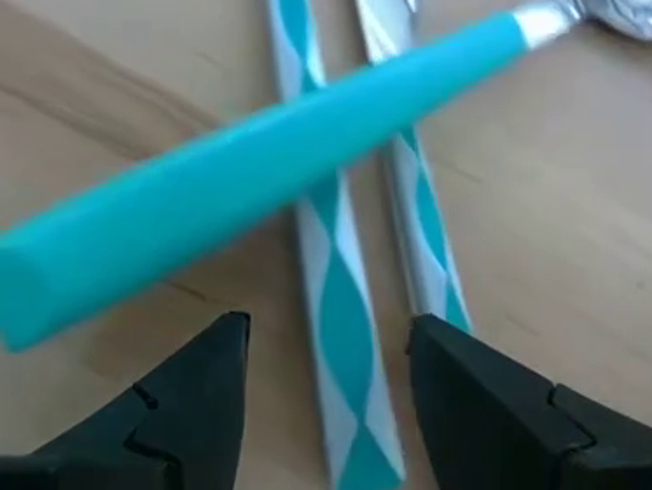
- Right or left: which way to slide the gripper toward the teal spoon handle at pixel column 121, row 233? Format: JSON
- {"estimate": "left"}
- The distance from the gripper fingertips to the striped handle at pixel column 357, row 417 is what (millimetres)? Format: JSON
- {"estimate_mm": 18}
